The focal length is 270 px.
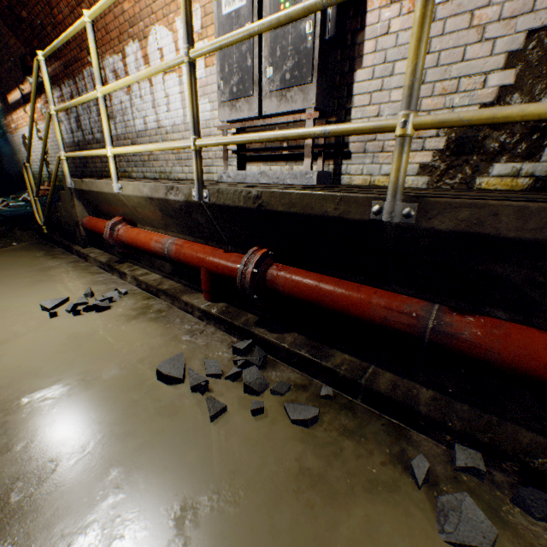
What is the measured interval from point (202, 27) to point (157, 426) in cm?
404

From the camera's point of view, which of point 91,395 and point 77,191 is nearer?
point 91,395

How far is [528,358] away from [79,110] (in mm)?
7898

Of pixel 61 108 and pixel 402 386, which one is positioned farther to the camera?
pixel 61 108

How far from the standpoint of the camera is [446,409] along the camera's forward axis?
1.17 meters

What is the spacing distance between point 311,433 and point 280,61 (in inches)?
110

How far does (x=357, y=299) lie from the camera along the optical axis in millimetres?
1335

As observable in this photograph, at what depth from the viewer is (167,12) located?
134 inches

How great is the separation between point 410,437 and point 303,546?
0.63 metres

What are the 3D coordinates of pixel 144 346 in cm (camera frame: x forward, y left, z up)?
(178, 84, -48)

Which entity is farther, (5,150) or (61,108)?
(5,150)

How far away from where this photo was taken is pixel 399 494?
0.97 m

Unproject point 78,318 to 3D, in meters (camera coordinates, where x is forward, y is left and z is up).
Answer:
(2.12, 1.51, -0.35)

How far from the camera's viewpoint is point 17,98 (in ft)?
26.2

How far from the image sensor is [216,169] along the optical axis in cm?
368

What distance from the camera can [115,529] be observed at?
86cm

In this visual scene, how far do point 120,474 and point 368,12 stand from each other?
3289 mm

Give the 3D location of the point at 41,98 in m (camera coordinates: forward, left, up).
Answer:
(6.87, 5.83, 4.39)

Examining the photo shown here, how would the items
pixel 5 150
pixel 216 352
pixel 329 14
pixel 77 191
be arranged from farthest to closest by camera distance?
1. pixel 5 150
2. pixel 77 191
3. pixel 329 14
4. pixel 216 352

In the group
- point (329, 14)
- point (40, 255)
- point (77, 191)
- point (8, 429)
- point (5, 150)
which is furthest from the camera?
point (5, 150)

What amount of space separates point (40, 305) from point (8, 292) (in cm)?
55

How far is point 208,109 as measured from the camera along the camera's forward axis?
3.48 m

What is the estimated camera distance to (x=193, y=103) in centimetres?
164
